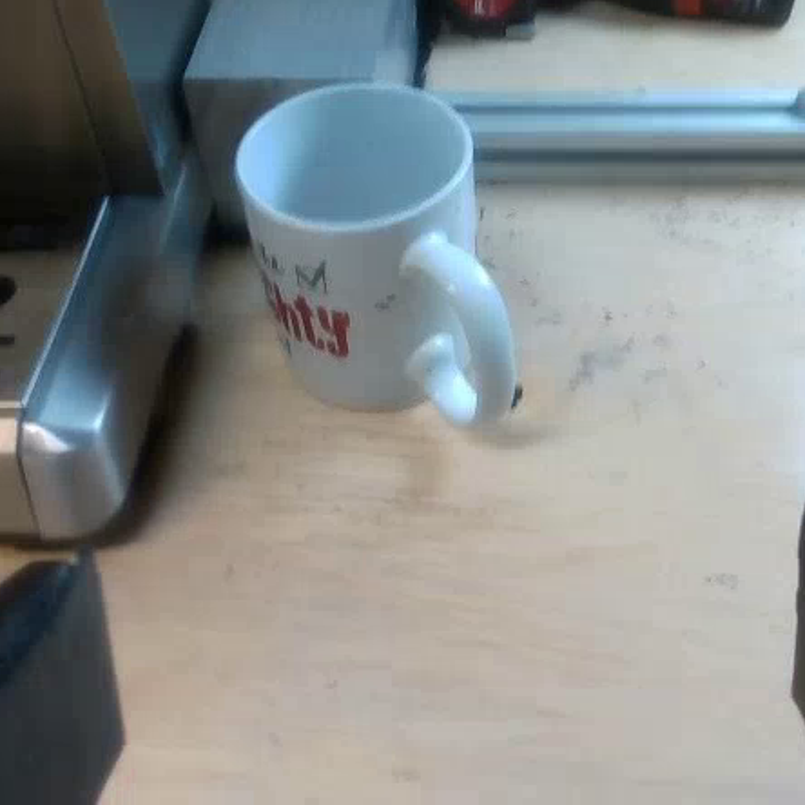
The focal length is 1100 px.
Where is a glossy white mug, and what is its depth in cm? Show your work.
Location: (354, 174)
Opposite edges: (338, 86), (406, 405)
Size in pixels = √((406 - 338)² + (405 - 86)²) = 326 px
Actual size ≈ 12.1 cm
Distance from the camera = focal length × actual size / size in pixels = 1100 × 12.1 / 326 = 40.8 cm
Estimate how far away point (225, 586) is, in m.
0.38
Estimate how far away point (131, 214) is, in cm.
42.8
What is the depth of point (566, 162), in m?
0.51
